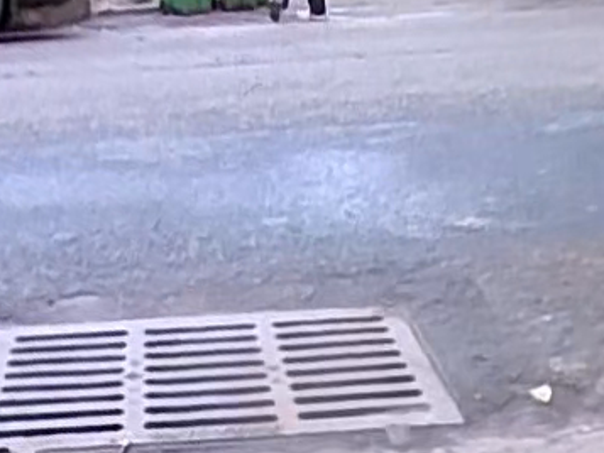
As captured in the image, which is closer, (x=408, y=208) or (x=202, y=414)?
(x=202, y=414)

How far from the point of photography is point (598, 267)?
77.43 inches

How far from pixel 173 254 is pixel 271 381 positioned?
2.166ft

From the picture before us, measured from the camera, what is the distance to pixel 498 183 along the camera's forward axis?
8.805ft

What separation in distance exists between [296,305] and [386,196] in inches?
29.57

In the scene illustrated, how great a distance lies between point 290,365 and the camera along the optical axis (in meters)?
1.63

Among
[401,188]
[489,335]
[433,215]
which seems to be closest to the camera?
[489,335]

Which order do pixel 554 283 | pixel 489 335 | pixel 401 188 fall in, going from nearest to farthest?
pixel 489 335 → pixel 554 283 → pixel 401 188

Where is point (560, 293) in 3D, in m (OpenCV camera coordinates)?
(0.464, 0.122, 1.874)

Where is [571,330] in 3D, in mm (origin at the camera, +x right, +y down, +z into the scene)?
(438, 171, 1697)

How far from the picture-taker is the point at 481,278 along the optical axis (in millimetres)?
1961

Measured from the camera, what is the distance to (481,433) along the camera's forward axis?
1421 mm

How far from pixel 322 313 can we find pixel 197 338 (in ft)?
0.76

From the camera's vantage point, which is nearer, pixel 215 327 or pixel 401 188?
pixel 215 327

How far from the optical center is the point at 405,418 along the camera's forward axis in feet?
4.89

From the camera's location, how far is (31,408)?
5.102 ft

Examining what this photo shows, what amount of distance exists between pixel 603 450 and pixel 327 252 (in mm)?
980

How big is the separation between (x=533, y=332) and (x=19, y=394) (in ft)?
2.79

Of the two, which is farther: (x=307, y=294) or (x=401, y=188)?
(x=401, y=188)

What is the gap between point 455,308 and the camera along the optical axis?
1.87 meters

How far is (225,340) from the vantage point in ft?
5.76

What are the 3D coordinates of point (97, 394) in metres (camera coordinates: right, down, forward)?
(-0.333, 0.274, 1.625)

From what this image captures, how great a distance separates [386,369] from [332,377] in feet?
0.31
